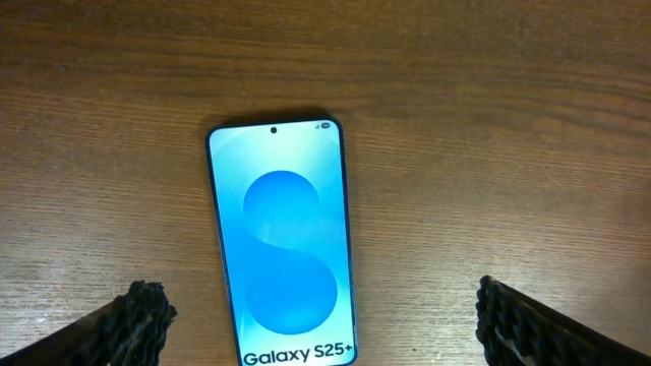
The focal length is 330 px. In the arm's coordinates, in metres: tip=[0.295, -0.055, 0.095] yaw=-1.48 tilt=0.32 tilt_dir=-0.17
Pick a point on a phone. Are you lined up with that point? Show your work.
Phone: pixel (277, 164)
Spot straight below the gripper: (309, 217)
Error right in the image ≈ -0.018 m
Error up in the image ≈ 0.031 m
Image right, in the arm's axes = (cos(yaw), sin(yaw)) = (cos(-1.48), sin(-1.48)) = (0.091, -0.996)
Image up, in the arm's axes = (-sin(yaw), cos(yaw)) = (0.996, 0.091)
Move = error right · image right + error up · image up = -0.018 · (0.091, -0.996) + 0.031 · (0.996, 0.091) = (0.029, 0.021) m
Target = tip + move = (0.295, -0.055) + (0.029, 0.021) = (0.324, -0.034) m
Distance to move = √(0.029² + 0.021²) = 0.036 m
Lined up (within 0.02 m)? 0.036 ≥ 0.02, so no
